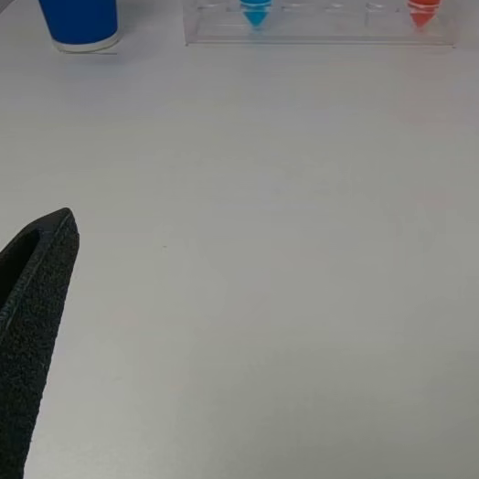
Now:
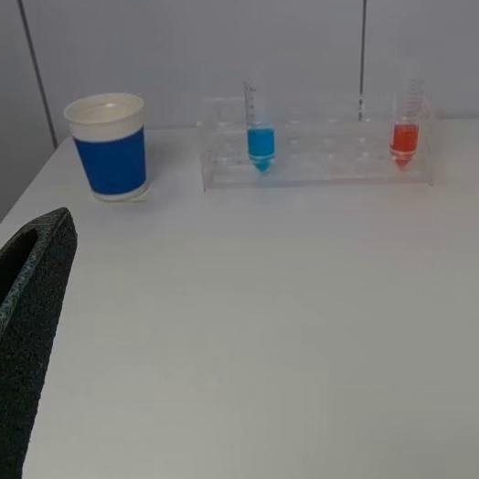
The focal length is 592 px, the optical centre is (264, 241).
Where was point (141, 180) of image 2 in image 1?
[111, 30]
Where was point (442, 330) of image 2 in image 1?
[471, 198]
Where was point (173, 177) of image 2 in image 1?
[150, 29]
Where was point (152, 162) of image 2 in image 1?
[125, 10]
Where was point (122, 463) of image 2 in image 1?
[71, 334]
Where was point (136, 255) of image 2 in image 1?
[102, 108]
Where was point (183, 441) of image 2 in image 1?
[149, 312]
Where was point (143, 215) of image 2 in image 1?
[112, 67]
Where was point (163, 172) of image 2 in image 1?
[138, 24]
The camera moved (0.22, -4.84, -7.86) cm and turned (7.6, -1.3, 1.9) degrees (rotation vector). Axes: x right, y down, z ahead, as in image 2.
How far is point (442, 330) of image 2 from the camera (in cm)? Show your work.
Match in image 1: (471, 198)
Lens distortion: small
Corrected for the turn = (471, 198) rotated by (-7.6, 1.3, -1.9) degrees = (486, 269)
Parallax in y = 269 - 330 = -61 px
Pixels from centre = 269 - 241 = 28 px
Depth = (focal length * move down - pixels from centre * move ahead) / parallax = (592 * (-4.84) - 28 * (-7.86)) / (-61) = (-2865.28 - (-220.08)) / (-61) = -2645.2 / (-61) = 43.4 cm
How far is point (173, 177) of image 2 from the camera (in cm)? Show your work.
Match in image 1: (150, 29)
Lens distortion: small
Corrected for the turn = (150, 29) rotated by (-7.6, 1.3, -1.9) degrees = (162, 118)
Parallax in y = 118 - 177 = -59 px
Pixels from centre = 118 - 241 = -123 px
Depth = (focal length * move down - pixels from centre * move ahead) / parallax = (592 * (-4.84) - (-123) * (-7.86)) / (-59) = (-2865.28 - 966.78) / (-59) = -3832.06 / (-59) = 65.0 cm
